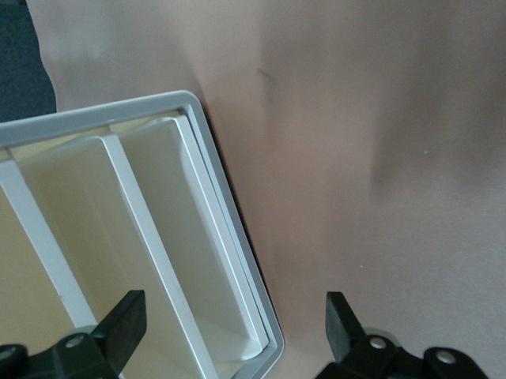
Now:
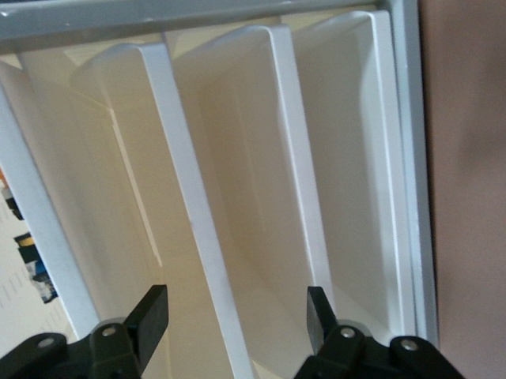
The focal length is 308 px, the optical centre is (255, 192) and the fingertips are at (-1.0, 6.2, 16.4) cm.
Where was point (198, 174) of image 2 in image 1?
[59, 254]
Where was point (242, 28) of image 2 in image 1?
[77, 139]
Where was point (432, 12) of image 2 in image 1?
[212, 111]
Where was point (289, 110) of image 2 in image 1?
[129, 192]
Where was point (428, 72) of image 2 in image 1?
[221, 151]
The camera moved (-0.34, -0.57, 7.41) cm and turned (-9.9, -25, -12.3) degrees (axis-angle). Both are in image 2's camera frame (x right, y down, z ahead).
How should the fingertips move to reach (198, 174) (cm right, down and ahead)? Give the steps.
In image 1: (59, 254)
Lens distortion: small, but the parallax is too slight for a reliable depth
Depth by eye ≈ 15.6 cm
Right of the camera = (x − centre x) × depth ÷ focal length = (198 − 255) × 15.6 ÷ 308 = -2.9 cm
Down from the camera = (y − centre y) × depth ÷ focal length = (174 − 192) × 15.6 ÷ 308 = -0.9 cm
Offset = (right, down, depth) − fingertips = (-2.9, -0.9, 15.6) − (-1.0, 6.2, 16.4) = (-1.9, -7.1, -0.8) cm
Would closing now pinch that exact spot? no
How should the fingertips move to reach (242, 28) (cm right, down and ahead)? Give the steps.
In image 1: (77, 139)
Lens distortion: small
With the camera's turn undone = (77, 139) rotated by (9.9, 25, 12.3) degrees = (242, 72)
Parallax in y = 72 − 28 = 44 px
Pixels from centre = 72 − 192 = -120 px
Depth = (focal length × move down − pixels from centre × move ahead) ÷ parallax = (308 × (-0.57) − (-120) × 7.41) ÷ 44 = (-175.56 − (-889.2)) ÷ 44 = 713.64 ÷ 44 = 16.2 cm
Right of the camera = (x − centre x) × depth ÷ focal length = (242 − 255) × 16.2 ÷ 308 = -0.7 cm
Down from the camera = (y − centre y) × depth ÷ focal length = (28 − 192) × 16.2 ÷ 308 = -8.6 cm
Offset = (right, down, depth) − fingertips = (-0.7, -8.6, 16.2) − (-1.0, 6.2, 16.4) = (0.3, -14.8, -0.2) cm
Would closing now pinch that exact spot? no
